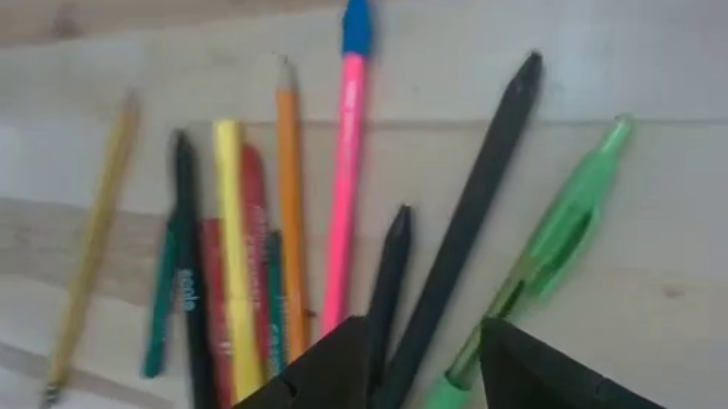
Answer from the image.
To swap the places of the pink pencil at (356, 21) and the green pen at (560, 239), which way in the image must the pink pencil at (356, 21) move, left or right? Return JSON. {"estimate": "right"}
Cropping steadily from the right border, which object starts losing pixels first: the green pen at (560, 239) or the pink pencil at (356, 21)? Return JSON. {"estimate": "the green pen"}
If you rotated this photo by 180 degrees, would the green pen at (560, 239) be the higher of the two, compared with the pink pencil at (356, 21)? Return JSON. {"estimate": "yes"}
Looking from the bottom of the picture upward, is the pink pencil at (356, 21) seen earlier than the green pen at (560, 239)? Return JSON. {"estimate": "no"}
